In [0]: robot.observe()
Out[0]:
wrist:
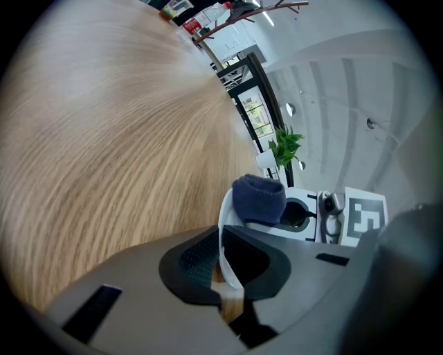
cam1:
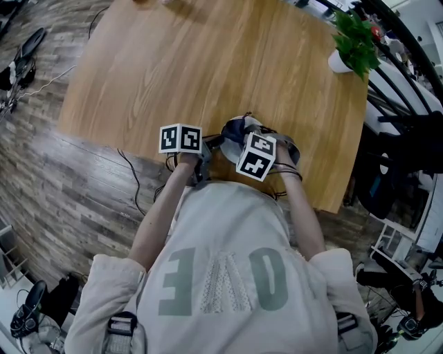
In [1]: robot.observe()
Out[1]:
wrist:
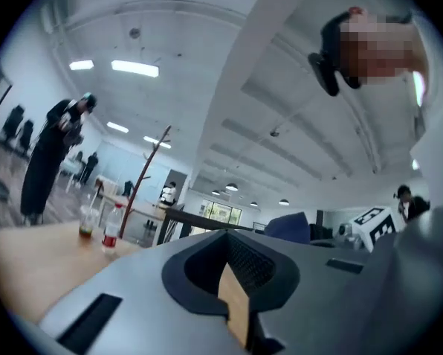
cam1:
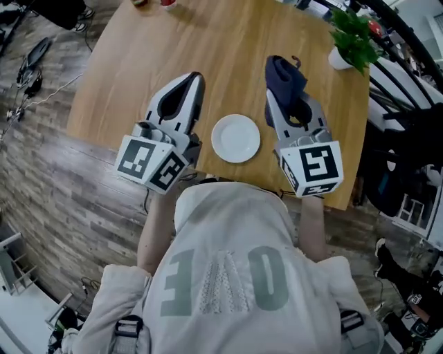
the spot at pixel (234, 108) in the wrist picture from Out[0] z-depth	0.50 m.
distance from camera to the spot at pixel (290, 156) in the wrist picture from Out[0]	0.48 m.
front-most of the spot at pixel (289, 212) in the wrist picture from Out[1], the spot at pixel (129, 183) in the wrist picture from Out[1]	The spot at pixel (129, 183) in the wrist picture from Out[1].
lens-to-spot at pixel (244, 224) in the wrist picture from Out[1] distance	7.01 m.
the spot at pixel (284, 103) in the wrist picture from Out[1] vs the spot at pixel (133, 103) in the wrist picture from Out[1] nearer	The spot at pixel (284, 103) in the wrist picture from Out[1].
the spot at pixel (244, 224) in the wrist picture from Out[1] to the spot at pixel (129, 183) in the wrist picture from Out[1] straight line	6.84 m.
